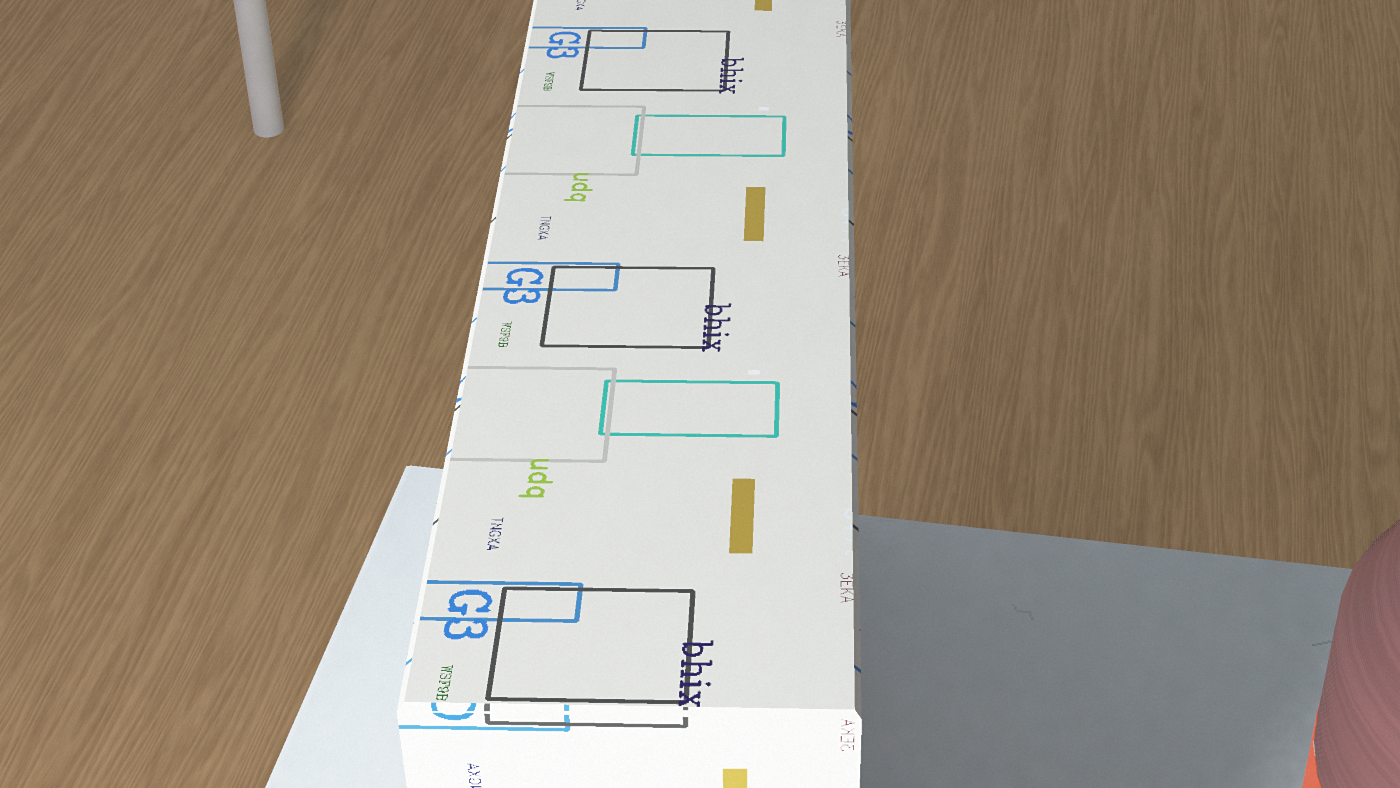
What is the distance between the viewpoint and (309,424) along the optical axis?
6.208 ft

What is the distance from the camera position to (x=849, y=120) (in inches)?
14.68

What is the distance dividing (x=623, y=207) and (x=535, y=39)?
5.2 cm

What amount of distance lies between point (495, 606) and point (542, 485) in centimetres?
2.3

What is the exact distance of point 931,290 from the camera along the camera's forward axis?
201.7 cm

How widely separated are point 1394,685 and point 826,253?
0.338 feet

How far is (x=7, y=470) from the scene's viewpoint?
185.4 centimetres

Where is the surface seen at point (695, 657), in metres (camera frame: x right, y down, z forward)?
(-0.001, 0.031, 0.281)

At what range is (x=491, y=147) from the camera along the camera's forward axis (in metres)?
2.204

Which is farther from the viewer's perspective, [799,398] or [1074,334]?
[1074,334]

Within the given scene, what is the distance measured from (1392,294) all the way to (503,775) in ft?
5.987

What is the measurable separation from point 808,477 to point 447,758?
59 millimetres

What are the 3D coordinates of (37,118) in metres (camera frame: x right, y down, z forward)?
(-0.620, -0.258, 2.257)

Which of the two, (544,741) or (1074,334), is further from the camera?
(1074,334)

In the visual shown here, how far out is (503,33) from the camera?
7.762 ft

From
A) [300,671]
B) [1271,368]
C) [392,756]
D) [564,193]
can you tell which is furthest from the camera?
[1271,368]

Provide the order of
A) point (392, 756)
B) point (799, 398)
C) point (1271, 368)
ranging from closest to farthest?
point (799, 398)
point (392, 756)
point (1271, 368)

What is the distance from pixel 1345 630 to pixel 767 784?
0.075 metres

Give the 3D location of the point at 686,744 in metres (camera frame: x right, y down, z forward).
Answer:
(-0.002, 0.040, 0.277)

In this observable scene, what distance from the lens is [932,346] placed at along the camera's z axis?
1.957 metres

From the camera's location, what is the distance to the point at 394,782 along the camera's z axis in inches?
18.68

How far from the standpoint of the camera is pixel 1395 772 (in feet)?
0.931
